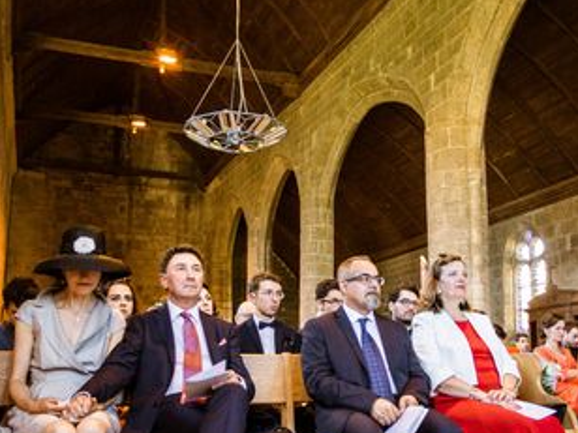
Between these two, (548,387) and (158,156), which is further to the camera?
(158,156)

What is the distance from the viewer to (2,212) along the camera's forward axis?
1286cm

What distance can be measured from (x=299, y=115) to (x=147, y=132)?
6709 millimetres

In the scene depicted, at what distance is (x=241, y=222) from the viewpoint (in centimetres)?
1727

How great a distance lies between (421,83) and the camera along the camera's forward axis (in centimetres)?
868

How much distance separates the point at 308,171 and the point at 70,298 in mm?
9407

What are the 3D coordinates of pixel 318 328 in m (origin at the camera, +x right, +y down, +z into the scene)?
(0.12, 0.46, 2.76)

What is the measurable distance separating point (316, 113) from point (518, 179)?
141 inches

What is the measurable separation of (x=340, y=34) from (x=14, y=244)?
32.3ft

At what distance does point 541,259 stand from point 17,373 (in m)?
10.4

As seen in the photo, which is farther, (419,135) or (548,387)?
(419,135)

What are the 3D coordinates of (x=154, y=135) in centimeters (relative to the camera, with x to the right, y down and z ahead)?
(-343, -204, 1815)

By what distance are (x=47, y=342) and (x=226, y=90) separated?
12.3 meters

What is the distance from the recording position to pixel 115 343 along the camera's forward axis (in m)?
2.52

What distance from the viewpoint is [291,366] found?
9.83 feet

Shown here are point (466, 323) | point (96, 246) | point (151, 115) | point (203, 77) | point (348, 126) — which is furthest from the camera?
point (151, 115)

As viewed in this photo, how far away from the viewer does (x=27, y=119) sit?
14.8 m

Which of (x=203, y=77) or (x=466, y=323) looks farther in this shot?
(x=203, y=77)

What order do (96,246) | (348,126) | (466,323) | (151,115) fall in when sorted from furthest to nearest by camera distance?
(151,115), (348,126), (466,323), (96,246)

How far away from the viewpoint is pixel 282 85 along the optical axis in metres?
12.4

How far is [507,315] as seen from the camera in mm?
11668

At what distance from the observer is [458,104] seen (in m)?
7.82

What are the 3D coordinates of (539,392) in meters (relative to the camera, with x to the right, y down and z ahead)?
(1.16, 0.81, 3.08)
